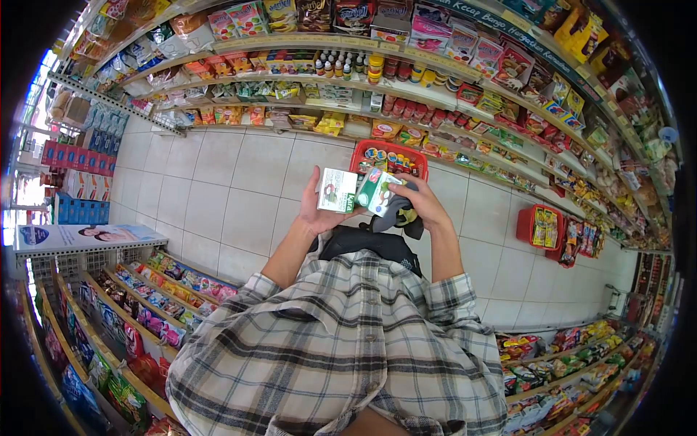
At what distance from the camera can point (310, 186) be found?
42.3cm

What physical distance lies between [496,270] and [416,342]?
51.98 inches

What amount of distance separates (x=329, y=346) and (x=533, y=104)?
81.1 centimetres

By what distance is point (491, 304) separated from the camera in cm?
119.7

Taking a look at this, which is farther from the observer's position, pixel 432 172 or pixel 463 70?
pixel 432 172

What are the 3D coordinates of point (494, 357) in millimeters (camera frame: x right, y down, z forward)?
(230, 214, 245)

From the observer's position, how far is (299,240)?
42.5cm

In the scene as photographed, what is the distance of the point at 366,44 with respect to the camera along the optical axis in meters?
0.465

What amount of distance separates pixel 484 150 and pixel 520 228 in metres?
0.689

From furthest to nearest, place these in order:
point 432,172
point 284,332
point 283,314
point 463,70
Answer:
point 432,172, point 463,70, point 283,314, point 284,332

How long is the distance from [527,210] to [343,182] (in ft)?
4.736

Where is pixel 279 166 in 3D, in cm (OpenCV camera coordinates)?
(-41.6, -32.5, 127.4)

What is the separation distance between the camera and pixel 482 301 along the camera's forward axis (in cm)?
122.1

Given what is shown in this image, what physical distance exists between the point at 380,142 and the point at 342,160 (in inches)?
10.94

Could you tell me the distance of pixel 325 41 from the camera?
18.71 inches

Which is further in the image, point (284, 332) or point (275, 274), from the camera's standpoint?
point (275, 274)

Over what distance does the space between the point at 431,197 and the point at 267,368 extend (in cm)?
35.9

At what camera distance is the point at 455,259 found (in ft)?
1.249

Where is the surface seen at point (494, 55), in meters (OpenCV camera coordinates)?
(0.403, -0.455, 0.386)

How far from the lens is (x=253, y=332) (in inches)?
8.50

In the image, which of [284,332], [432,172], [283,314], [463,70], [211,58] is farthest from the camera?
[432,172]

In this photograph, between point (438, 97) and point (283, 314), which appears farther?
point (438, 97)

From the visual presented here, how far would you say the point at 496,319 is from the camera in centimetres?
119.6
